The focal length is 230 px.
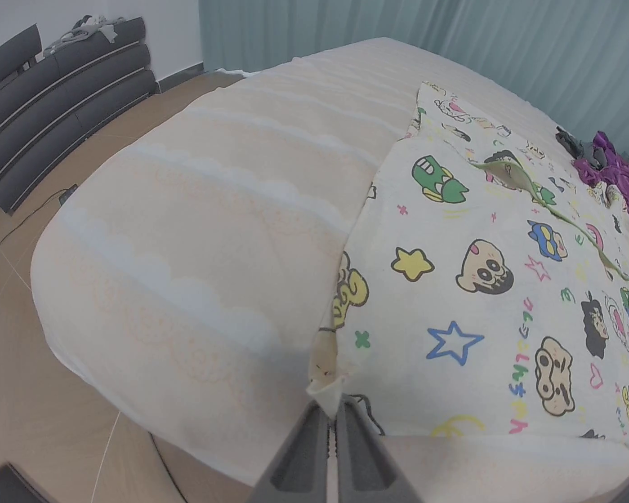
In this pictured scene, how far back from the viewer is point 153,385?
0.247 ft

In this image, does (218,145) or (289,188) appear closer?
(289,188)

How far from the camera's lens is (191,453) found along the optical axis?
0.073 metres

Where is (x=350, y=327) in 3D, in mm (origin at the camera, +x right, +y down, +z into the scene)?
(15, 32, 94)

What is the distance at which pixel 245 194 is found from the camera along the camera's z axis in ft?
0.439

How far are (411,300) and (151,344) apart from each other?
116 millimetres

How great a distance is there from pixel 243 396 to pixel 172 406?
33 millimetres

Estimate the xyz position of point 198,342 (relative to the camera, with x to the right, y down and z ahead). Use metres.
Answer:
(-0.046, 0.035, 0.083)

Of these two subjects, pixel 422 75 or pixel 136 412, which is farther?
pixel 422 75

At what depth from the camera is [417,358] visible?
85 mm

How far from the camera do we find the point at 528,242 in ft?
0.448

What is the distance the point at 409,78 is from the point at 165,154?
45.7 cm

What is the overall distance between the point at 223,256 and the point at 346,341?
6.8 cm

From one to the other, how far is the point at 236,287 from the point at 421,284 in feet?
0.282

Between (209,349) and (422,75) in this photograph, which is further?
(422,75)

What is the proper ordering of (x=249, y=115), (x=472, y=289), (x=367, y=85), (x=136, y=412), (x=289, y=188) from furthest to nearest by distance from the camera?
(x=367, y=85) → (x=249, y=115) → (x=289, y=188) → (x=472, y=289) → (x=136, y=412)

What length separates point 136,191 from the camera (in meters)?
0.129

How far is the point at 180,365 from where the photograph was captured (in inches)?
3.09

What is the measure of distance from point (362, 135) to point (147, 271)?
195mm

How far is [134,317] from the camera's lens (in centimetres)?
8.6

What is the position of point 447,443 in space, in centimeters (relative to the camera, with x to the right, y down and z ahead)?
(5.3, 7.7, 6.6)

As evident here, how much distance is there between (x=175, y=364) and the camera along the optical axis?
0.078 metres

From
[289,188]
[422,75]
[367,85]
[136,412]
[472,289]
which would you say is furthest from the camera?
[422,75]
